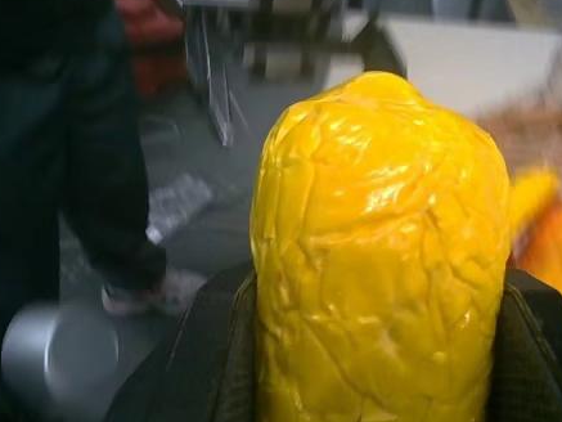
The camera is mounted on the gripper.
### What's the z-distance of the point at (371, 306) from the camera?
6.7 cm.

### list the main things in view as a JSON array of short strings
["shiny wrinkled yellow object", "black gripper fingers", "person's legs in dark trousers", "shoe", "grey rounded object", "blurry orange and yellow item"]

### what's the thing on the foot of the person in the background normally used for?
It's a shoe, worn to protect the foot while walking.

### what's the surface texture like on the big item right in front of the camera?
It's shiny and wrinkled, with creases running all over it.

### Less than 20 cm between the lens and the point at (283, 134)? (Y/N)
Y.

